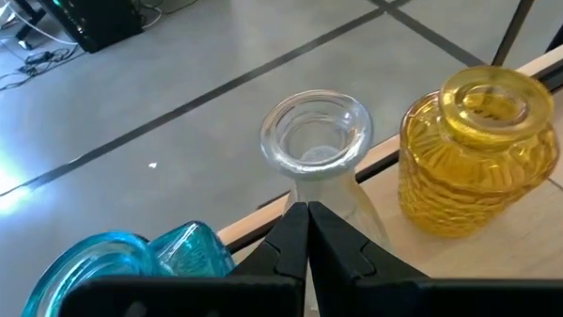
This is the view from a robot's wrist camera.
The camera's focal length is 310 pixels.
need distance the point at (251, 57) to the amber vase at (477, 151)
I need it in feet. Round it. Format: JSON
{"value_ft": 6}

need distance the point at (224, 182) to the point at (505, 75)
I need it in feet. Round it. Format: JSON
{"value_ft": 4}

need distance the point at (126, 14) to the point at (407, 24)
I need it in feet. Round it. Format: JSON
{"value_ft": 7}

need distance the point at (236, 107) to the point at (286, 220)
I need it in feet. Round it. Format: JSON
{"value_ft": 5}

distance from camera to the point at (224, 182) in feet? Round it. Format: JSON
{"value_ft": 5}

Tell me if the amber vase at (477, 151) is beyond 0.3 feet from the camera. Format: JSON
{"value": true}

